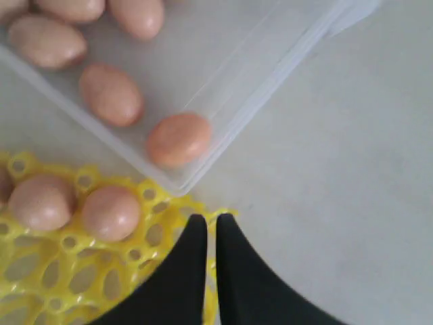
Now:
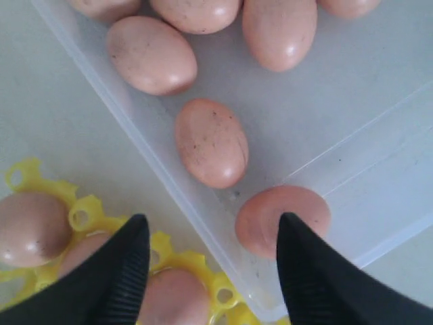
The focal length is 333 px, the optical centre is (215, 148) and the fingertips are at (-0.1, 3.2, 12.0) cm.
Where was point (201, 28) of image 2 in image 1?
[82, 18]
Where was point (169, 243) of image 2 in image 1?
[97, 171]
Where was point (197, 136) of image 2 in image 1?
[97, 87]
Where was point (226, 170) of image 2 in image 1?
[127, 109]
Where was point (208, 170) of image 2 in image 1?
[112, 111]
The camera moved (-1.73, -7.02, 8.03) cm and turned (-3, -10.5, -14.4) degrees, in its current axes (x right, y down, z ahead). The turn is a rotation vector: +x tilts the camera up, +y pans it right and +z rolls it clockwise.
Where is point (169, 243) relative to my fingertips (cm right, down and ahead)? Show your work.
Same point in image 1: (97, 171)
Lens distortion: small
Corrected for the turn = (97, 171) rotated by (3, 10.5, 14.4) degrees = (162, 132)
Shift in y = 132 − 243 = -111 px
Pixels from centre = 132 − 148 = -16 px
Depth = (focal length × move down − pixels from centre × move ahead) / shift = (333 × (-7.02) − (-16) × 8.03) / (-111) = (-2337.66 − (-128.48)) / (-111) = -2209.18 / (-111) = 19.9 cm
Right of the camera = (x − centre x) × depth / focal length = (169 − 215) × 19.9 / 333 = -2.7 cm
Down from the camera = (y − centre y) × depth / focal length = (243 − 148) × 19.9 / 333 = 5.7 cm
Offset = (right, down, depth) − fingertips = (-2.7, 5.7, 19.9) − (-0.1, 3.2, 12.0) = (-2.6, 2.5, 7.9) cm
Would closing now pinch that exact spot? no
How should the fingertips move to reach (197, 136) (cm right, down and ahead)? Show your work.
Same point in image 1: (97, 87)
Lens distortion: small
Corrected for the turn = (97, 87) rotated by (3, 10.5, 14.4) degrees = (181, 53)
Shift in y = 53 − 136 = -83 px
Pixels from centre = 53 − 148 = -95 px
Depth = (focal length × move down − pixels from centre × move ahead) / shift = (333 × (-7.02) − (-95) × 8.03) / (-83) = (-2337.66 − (-762.85)) / (-83) = -1574.81 / (-83) = 19.0 cm
Right of the camera = (x − centre x) × depth / focal length = (197 − 215) × 19.0 / 333 = -1.0 cm
Down from the camera = (y − centre y) × depth / focal length = (136 − 148) × 19.0 / 333 = -0.7 cm
Offset = (right, down, depth) − fingertips = (-1.0, -0.7, 19.0) − (-0.1, 3.2, 12.0) = (-0.9, -3.9, 7.0) cm
Would closing now pinch that exact spot? no
